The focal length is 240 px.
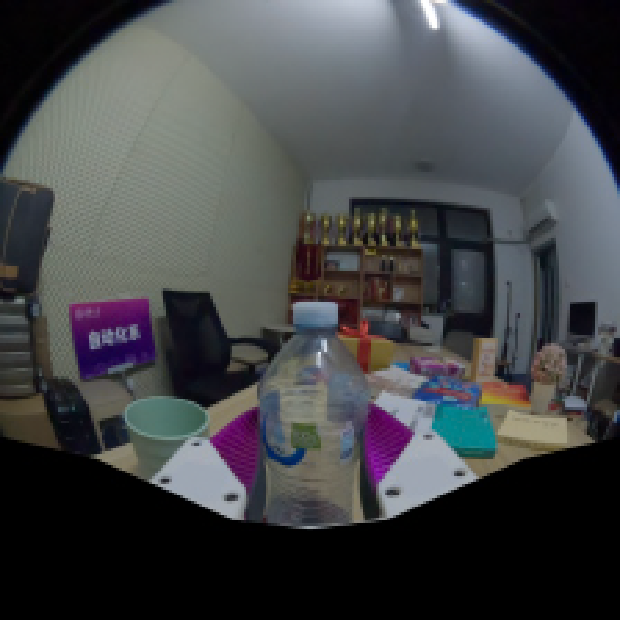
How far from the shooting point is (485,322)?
9.820ft

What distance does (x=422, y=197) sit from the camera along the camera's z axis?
3.208m

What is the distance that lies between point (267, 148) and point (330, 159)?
1030 millimetres

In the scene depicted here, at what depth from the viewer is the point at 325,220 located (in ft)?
11.156

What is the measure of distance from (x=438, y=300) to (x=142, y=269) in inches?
140.03

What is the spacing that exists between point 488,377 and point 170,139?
226.2cm

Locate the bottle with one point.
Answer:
(314, 416)

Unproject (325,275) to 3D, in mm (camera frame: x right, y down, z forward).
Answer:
(196, -476, 3435)

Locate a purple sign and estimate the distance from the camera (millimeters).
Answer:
(114,339), 1055 millimeters

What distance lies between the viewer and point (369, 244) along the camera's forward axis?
124.82 inches

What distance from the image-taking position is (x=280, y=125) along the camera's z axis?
7.321 ft

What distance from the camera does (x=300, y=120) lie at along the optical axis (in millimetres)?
2122

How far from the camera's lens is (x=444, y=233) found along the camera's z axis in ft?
10.408

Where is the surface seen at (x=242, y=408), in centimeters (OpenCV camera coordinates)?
(-14.3, 20.6, 45.7)

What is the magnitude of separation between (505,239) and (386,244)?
214.3 cm

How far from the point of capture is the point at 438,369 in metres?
0.731

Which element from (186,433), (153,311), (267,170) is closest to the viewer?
(186,433)

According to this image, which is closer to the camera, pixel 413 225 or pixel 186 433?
pixel 186 433

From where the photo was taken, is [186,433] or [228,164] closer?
[186,433]
